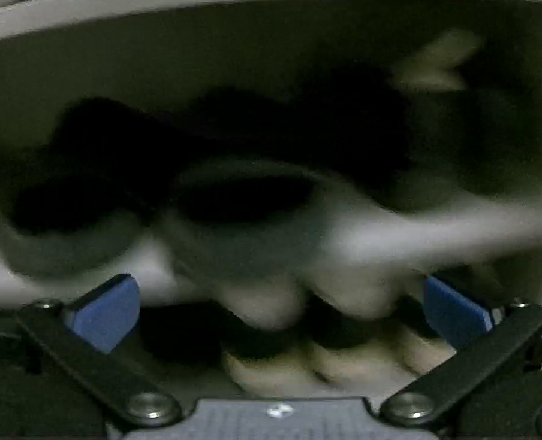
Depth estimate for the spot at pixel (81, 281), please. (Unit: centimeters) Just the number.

25.3

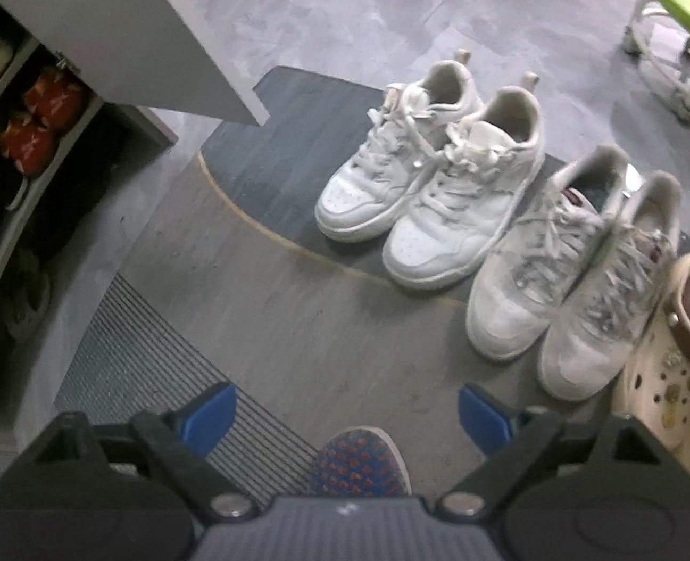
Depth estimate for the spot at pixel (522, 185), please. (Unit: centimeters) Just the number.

42.9

